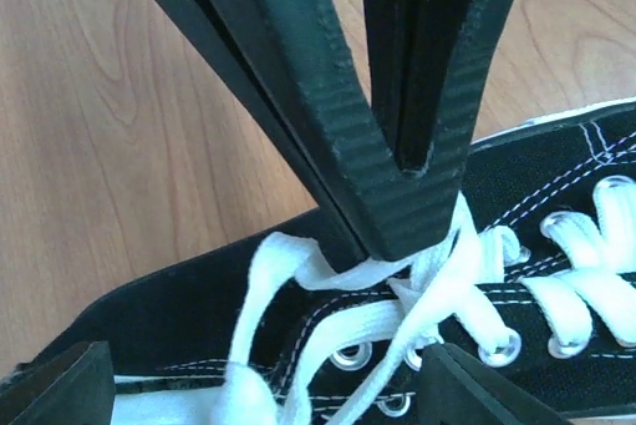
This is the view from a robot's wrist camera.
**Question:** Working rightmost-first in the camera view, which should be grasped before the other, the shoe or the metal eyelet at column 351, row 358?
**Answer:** the shoe

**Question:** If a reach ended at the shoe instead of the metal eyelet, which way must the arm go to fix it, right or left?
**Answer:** left

